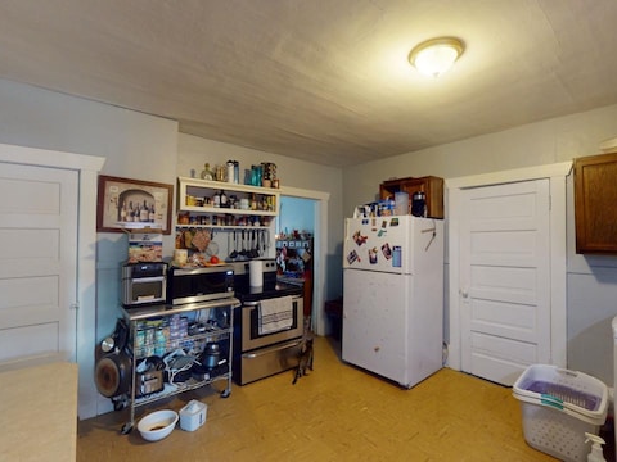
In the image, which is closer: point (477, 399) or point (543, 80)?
point (543, 80)

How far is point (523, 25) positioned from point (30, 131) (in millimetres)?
3100

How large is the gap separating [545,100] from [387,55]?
1441 mm

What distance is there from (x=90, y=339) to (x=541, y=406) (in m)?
3.24

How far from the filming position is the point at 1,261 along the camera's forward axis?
213 cm

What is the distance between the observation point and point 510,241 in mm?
2860

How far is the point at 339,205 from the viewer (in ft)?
15.0

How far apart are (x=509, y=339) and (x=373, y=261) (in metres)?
1.47

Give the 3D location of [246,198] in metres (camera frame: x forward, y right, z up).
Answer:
(3.48, -0.69, 0.37)

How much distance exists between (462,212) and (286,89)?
2219 millimetres

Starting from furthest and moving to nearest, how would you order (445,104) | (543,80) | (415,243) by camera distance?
1. (415,243)
2. (445,104)
3. (543,80)

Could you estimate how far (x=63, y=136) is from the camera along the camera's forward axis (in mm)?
2314

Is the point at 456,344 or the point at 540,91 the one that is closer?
the point at 540,91

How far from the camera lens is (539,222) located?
2.69 m

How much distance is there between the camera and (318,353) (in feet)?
12.2

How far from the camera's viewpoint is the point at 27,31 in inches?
62.9

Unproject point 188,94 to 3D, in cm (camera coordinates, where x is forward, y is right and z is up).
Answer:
(227, -87, 100)

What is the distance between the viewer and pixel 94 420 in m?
2.36

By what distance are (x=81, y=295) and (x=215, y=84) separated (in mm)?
1858

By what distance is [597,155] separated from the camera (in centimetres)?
219

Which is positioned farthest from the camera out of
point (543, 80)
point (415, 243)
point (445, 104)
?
point (415, 243)

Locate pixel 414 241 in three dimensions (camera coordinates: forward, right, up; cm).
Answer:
(284, 100, -10)

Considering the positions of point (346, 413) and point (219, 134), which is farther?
point (219, 134)
